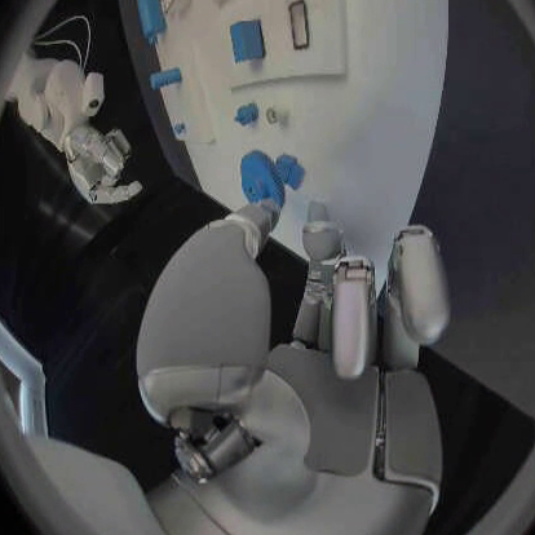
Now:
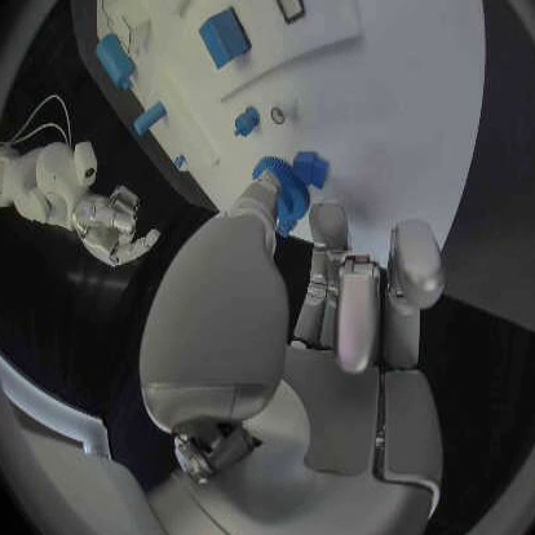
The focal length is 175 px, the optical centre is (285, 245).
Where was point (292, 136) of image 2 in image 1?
[280, 138]
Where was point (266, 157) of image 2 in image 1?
[256, 150]
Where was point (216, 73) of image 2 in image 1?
[233, 65]
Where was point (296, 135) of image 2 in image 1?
[283, 138]
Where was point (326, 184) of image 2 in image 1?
[300, 187]
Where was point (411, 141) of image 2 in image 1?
[372, 168]
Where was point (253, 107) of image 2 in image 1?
[255, 104]
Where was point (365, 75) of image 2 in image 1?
[344, 106]
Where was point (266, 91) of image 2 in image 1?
[268, 94]
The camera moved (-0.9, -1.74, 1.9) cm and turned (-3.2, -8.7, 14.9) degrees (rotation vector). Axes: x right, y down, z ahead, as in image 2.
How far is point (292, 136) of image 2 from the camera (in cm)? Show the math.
In image 1: (280, 138)
Lens distortion: too large to triangulate
Estimated depth ≈ 12.1 cm
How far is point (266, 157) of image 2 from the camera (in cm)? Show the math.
In image 1: (256, 150)
Lens distortion: too large to triangulate
Estimated depth ≈ 15.4 cm
